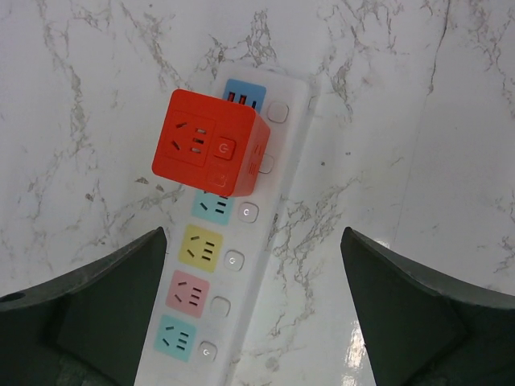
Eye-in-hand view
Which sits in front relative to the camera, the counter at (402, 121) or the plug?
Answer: The plug.
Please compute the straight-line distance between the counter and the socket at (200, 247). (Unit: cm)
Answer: About 19.9 centimetres.
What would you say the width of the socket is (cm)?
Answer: About 3.2 centimetres.
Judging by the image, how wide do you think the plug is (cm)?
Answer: About 7.6 centimetres.
